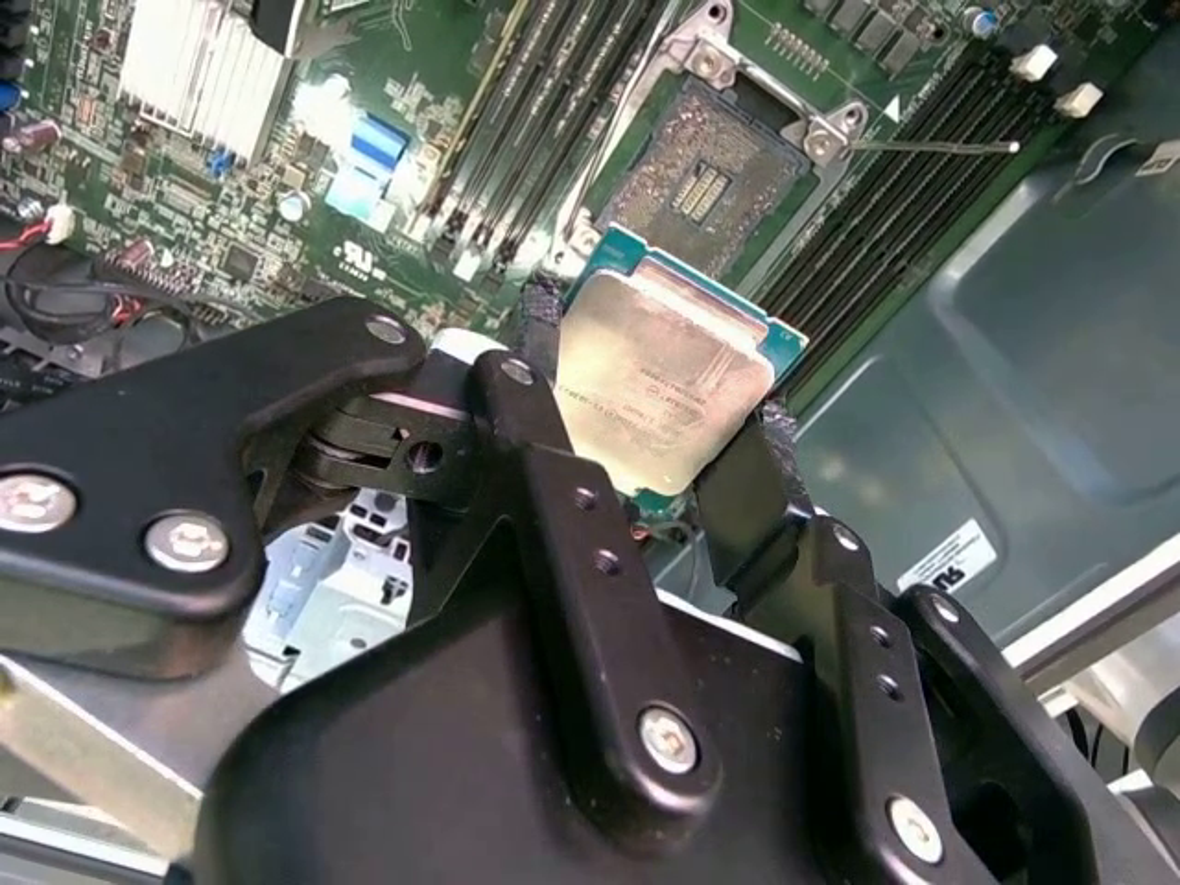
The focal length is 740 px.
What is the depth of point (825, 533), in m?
0.120
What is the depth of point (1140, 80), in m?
0.223
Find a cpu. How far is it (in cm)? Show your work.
Position in the image: (668, 360)
Edge pixels: (560, 318), (737, 428)
Size in the image = √((737 - 560)² + (428 - 318)²) = 208 px
Real size ≈ 4.2 cm
Distance from the camera = focal length × real size / size in the image = 740 × 4.2 / 208 = 14.9 cm
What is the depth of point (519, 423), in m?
0.098
